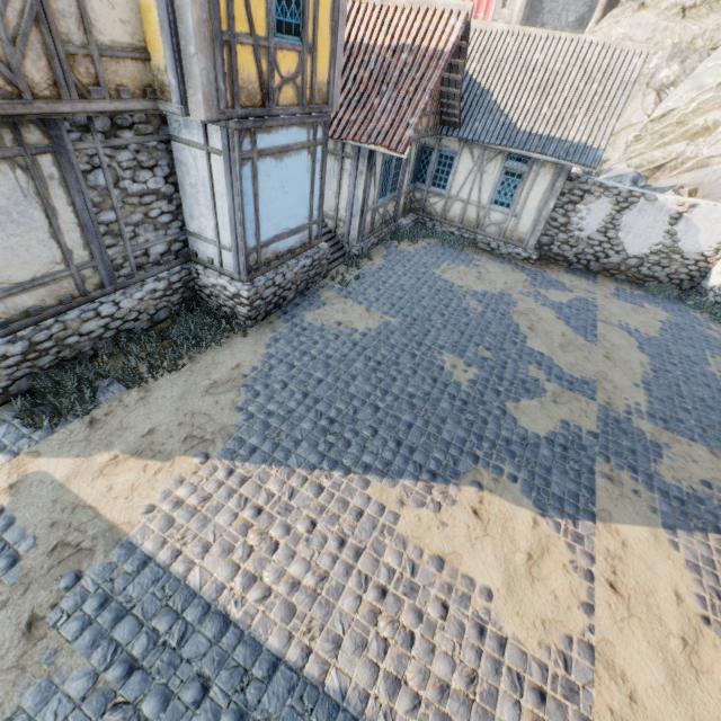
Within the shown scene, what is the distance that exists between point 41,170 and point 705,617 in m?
11.3

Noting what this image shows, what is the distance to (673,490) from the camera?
6.49 meters

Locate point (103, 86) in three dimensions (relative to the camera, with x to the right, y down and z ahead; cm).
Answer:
(-356, -379, 498)

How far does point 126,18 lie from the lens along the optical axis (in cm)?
494

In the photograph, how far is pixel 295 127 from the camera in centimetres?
732

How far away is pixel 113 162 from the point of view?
6.05m

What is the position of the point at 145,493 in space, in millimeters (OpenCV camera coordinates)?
(-3056, 1901, 5133)

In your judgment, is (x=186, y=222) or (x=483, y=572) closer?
(x=483, y=572)

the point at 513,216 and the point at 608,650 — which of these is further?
the point at 513,216

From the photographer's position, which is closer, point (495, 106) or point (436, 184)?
point (495, 106)

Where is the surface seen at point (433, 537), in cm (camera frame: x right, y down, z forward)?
(106, 258, 523)

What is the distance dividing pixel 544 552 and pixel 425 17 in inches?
484

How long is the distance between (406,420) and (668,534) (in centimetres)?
454

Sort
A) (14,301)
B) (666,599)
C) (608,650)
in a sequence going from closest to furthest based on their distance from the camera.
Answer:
1. (608,650)
2. (666,599)
3. (14,301)

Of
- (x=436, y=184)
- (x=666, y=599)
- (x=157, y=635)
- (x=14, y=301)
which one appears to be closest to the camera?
(x=157, y=635)

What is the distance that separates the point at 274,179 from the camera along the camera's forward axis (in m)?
7.38

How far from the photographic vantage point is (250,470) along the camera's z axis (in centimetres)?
563

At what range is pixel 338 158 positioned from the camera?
1036 cm

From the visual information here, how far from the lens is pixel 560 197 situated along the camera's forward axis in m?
12.5

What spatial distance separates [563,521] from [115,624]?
20.4 feet

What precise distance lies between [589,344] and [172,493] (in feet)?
34.1

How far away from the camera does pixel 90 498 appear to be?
498cm

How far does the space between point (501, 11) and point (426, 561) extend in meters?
48.1
